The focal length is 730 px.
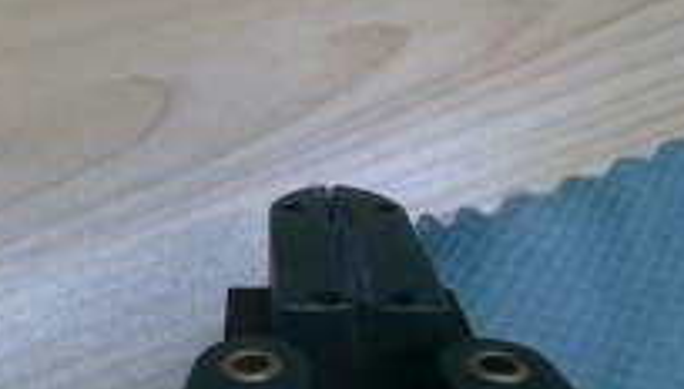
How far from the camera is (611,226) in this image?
5.59 inches

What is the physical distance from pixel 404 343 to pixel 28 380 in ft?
0.18

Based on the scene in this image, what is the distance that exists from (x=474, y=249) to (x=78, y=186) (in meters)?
0.07

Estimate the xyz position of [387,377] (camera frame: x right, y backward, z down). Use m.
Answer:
(0.005, -0.080, 0.020)

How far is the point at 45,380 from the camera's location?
0.10 meters

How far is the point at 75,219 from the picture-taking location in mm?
112

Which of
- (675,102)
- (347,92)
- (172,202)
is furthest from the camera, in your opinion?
(675,102)

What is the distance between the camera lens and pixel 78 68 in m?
0.13

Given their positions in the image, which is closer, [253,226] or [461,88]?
[253,226]

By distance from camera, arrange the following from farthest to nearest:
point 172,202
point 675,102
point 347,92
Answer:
point 675,102
point 347,92
point 172,202

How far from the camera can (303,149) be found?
0.13 metres

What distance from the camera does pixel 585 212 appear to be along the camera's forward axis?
14.1cm

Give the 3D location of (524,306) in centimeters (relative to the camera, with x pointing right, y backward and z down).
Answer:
(3.1, -12.8, 1.9)

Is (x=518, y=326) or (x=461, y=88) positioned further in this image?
(x=461, y=88)

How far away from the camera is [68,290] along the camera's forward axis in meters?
0.11

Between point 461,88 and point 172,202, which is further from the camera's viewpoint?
point 461,88

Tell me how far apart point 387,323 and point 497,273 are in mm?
55

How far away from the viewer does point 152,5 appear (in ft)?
0.45

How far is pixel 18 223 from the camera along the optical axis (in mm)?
109

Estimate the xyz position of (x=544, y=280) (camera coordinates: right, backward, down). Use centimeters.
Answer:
(3.5, -13.2, 1.5)

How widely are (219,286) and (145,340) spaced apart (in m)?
0.01

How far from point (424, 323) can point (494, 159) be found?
6.9 centimetres
